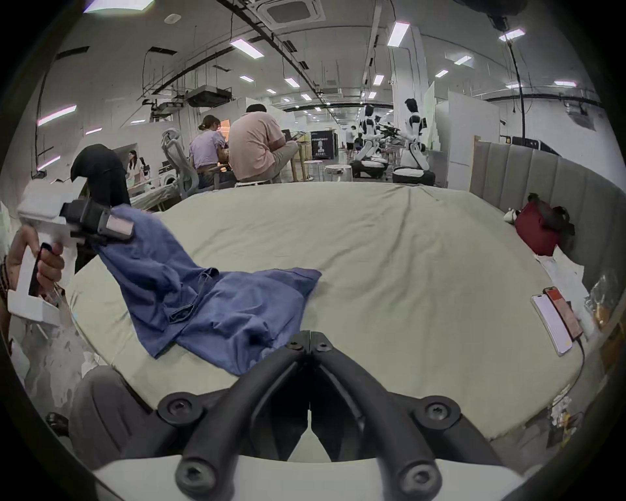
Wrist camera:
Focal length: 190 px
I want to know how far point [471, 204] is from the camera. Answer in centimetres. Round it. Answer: 64 centimetres
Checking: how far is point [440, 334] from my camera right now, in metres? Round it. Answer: 0.20 metres
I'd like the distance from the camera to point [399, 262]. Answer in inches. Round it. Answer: 13 inches
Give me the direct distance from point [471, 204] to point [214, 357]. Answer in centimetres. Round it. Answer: 104 centimetres
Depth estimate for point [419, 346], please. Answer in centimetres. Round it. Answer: 19 centimetres
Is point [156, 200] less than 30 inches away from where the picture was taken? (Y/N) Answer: N
